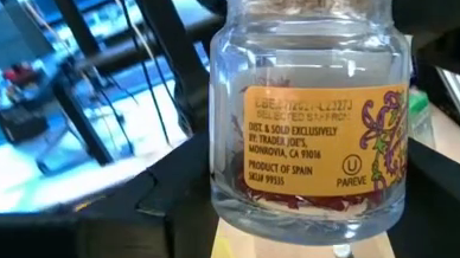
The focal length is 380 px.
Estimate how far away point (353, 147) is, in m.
0.066
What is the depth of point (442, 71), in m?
0.572
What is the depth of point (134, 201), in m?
0.062
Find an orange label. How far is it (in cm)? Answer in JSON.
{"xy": [324, 133], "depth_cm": 6.5}
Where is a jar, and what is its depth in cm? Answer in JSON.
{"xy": [311, 50], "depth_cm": 6.6}
